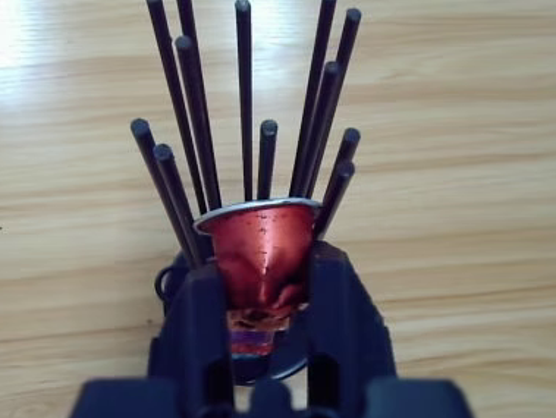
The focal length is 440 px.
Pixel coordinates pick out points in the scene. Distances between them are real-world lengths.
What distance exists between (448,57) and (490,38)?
45mm

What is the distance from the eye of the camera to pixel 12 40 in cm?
35.1

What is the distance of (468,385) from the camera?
0.866 feet

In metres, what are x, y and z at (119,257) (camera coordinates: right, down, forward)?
(-0.104, 0.032, 0.283)

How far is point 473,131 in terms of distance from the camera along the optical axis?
348mm

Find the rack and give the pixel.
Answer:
(242, 97)

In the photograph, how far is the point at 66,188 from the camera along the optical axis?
11.88 inches

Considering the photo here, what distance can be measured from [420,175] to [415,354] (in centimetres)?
13.1

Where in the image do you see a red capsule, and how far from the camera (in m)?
(258, 254), 0.111 m

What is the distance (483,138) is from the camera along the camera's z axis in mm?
346

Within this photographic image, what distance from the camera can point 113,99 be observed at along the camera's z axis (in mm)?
336

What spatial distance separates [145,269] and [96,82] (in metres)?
0.153

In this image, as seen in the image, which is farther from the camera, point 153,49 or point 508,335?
point 153,49

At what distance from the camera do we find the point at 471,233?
0.310m

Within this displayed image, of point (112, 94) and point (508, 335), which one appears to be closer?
point (508, 335)

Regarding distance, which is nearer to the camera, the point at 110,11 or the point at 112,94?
the point at 112,94

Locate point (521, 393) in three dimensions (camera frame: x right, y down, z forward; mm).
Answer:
(154, 116, 264)

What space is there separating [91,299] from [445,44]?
13.27 inches

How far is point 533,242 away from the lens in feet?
1.021
